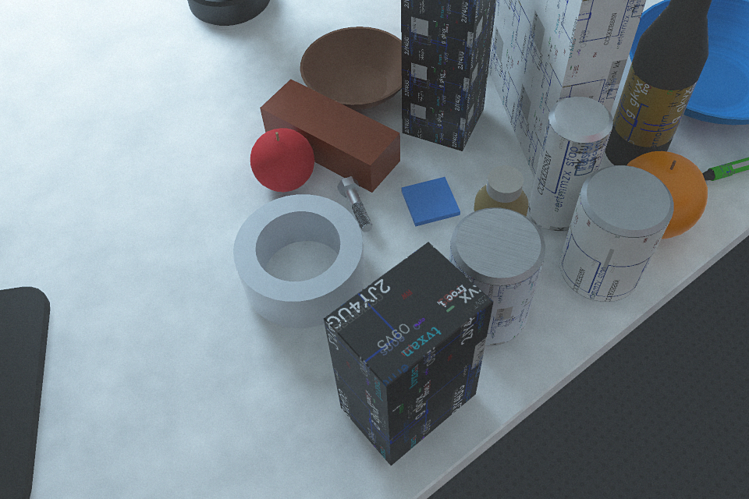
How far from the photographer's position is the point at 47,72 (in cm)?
87.2

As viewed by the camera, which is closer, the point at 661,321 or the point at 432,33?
the point at 432,33

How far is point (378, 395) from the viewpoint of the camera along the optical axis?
49.8 cm

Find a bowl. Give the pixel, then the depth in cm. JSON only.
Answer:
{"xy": [354, 66], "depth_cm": 85.3}

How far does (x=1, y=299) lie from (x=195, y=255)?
0.18 metres

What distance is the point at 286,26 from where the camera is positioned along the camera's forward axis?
903 mm

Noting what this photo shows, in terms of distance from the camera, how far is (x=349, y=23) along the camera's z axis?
90.1cm

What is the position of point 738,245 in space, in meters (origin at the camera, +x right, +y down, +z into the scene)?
(0.808, -0.008, 1.653)

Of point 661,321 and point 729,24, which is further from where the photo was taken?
point 661,321

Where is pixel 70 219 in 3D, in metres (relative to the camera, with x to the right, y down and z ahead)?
(-0.306, -0.030, 0.750)

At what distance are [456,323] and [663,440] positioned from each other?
3.594 feet

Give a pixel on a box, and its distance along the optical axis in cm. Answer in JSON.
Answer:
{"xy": [409, 350], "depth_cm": 48.0}

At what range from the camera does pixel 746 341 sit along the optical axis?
4.996 ft

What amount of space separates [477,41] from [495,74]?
0.15 m

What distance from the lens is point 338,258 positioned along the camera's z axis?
654 millimetres

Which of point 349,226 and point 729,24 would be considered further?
point 729,24

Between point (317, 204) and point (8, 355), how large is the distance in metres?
0.30

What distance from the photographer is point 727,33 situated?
845 millimetres

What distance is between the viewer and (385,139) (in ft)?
2.42
